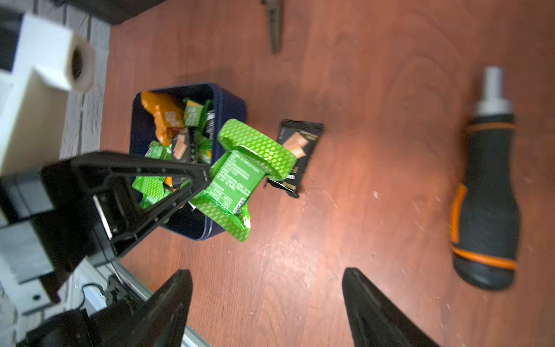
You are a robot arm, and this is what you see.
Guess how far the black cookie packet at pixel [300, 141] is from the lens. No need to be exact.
0.22 metres
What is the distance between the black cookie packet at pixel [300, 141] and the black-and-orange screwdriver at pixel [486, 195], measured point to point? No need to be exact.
0.16 metres
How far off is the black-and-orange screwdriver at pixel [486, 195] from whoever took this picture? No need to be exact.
0.14 metres
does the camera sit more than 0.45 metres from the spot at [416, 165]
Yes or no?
No
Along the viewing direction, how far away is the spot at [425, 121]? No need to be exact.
0.18 metres
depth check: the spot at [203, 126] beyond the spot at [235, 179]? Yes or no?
Yes
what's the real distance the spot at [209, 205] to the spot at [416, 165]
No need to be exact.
0.20 metres
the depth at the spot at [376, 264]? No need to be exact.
0.20 metres
